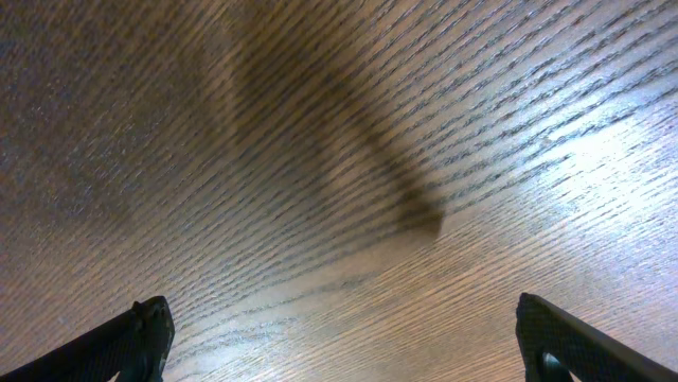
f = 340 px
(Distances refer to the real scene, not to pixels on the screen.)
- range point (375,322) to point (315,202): 0.061 m.
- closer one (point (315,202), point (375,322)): Point (315,202).
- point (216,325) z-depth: 0.145 m.
